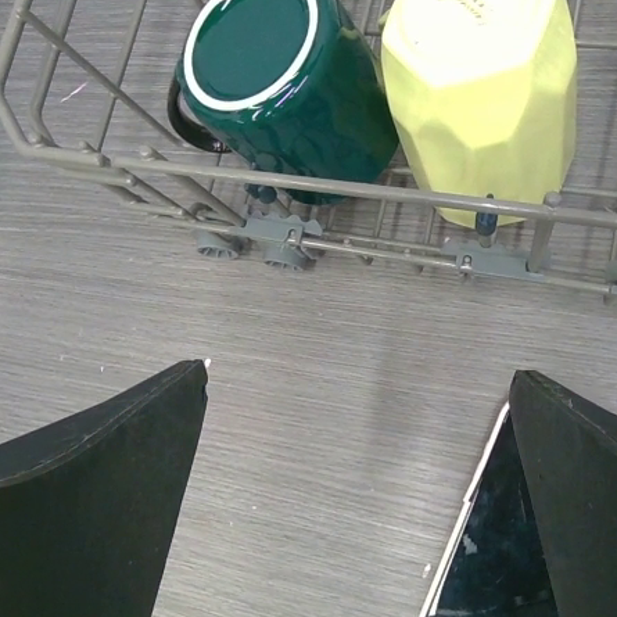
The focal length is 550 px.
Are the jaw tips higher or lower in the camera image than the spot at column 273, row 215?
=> In the camera image, the jaw tips appear lower than the spot at column 273, row 215.
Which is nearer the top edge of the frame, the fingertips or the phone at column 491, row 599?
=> The fingertips are nearer the top of the frame than the phone at column 491, row 599.
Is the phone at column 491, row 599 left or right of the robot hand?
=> The phone at column 491, row 599? right.
